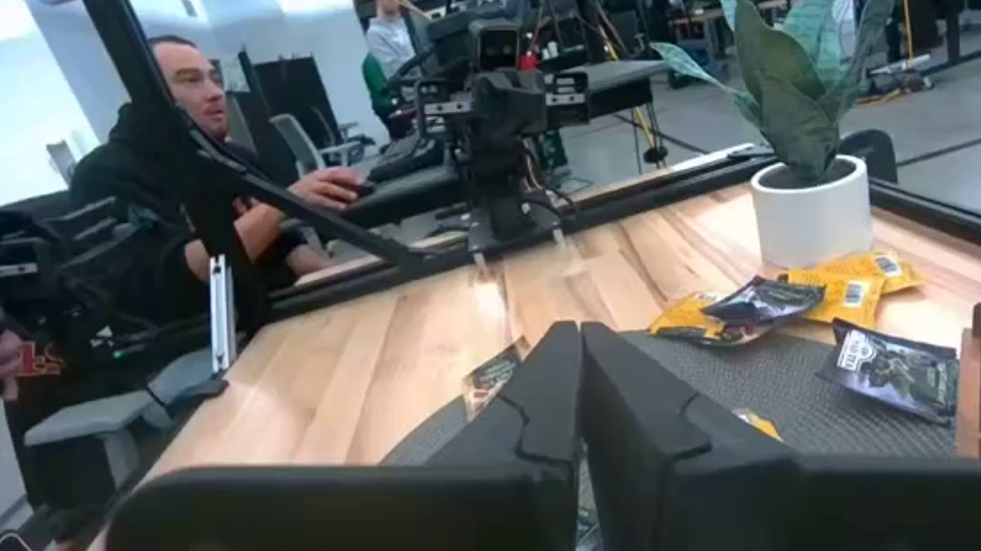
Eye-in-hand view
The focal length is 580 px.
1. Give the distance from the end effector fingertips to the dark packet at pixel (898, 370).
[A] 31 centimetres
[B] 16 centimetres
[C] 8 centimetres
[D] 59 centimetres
A
